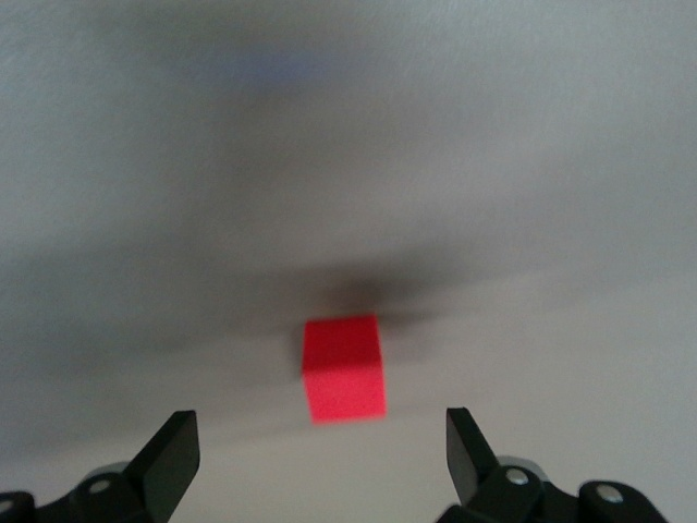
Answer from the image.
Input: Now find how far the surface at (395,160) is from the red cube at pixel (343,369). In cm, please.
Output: 8.5 cm.
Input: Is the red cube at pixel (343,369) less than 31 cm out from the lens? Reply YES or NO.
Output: YES.
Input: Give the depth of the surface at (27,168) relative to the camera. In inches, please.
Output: 6.1 in.
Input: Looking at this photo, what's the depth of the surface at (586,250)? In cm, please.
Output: 18.3 cm.
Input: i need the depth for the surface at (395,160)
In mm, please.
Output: 158 mm.
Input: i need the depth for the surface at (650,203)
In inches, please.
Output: 6.8 in.
